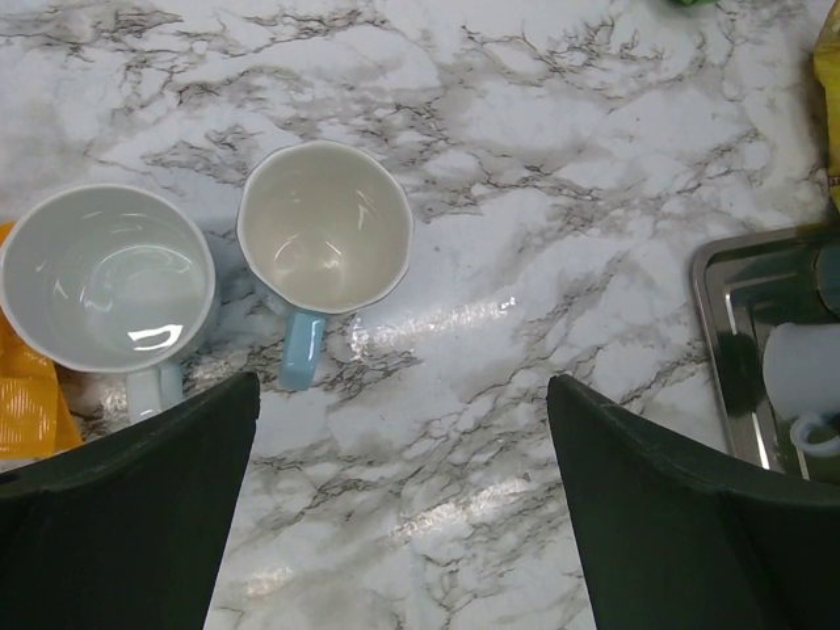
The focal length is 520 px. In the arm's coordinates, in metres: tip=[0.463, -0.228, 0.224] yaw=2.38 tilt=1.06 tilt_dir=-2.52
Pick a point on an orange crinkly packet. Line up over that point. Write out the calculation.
Orange crinkly packet: pixel (26, 394)
Spot straight below the gripper: (318, 395)
Gap right in the picture ≈ -0.149 m
Gap up in the picture ≈ 0.000 m
Picture right, in the arm's axes = (cos(yaw), sin(yaw)) = (cos(2.38), sin(2.38)) = (-0.724, 0.690)
Picture up, in the arm's axes = (-sin(yaw), cos(yaw)) = (-0.690, -0.724)
Move = gap right * picture right + gap up * picture up = -0.149 * (-0.724, 0.690) + 0.000 * (-0.690, -0.724) = (0.108, -0.103) m
Target = tip + move = (0.463, -0.228) + (0.108, -0.103) = (0.571, -0.331) m
Distance to move = sqrt(0.108^2 + (-0.103)^2) = 0.149 m
Lined up to begin with (within 0.02 m)? 0.149 >= 0.02, so no
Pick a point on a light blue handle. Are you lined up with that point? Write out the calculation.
Light blue handle: pixel (302, 351)
Spot straight below the gripper: (318, 395)
Gap right in the picture ≈ -0.019 m
Gap up in the picture ≈ 0.019 m
Picture right, in the arm's axes = (cos(yaw), sin(yaw)) = (cos(2.38), sin(2.38)) = (-0.724, 0.690)
Picture up, in the arm's axes = (-sin(yaw), cos(yaw)) = (-0.690, -0.724)
Move = gap right * picture right + gap up * picture up = -0.019 * (-0.724, 0.690) + 0.019 * (-0.690, -0.724) = (0.001, -0.027) m
Target = tip + move = (0.463, -0.228) + (0.001, -0.027) = (0.464, -0.255) m
Distance to move = sqrt(0.001^2 + (-0.027)^2) = 0.027 m
Lined up (within 0.02 m)? 0.027 >= 0.02, so no
